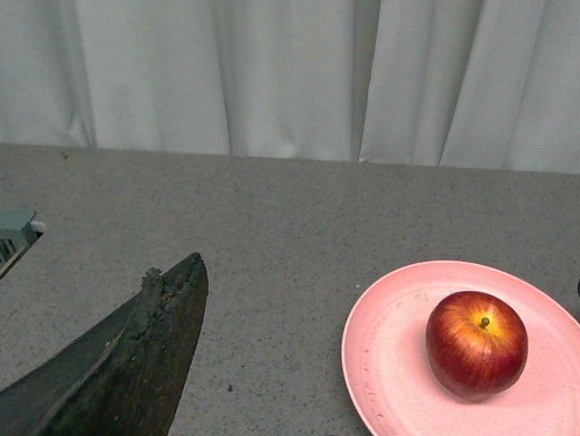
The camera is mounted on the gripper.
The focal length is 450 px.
[request] In a right-to-left scan of the image, is the plate at (557,409) met before or after the midpoint?
(A) after
(B) before
[reply] (B) before
[request] Turning the image 90 degrees counterclockwise, in which half would the apple land, bottom or top?
(A) bottom
(B) top
[reply] (B) top
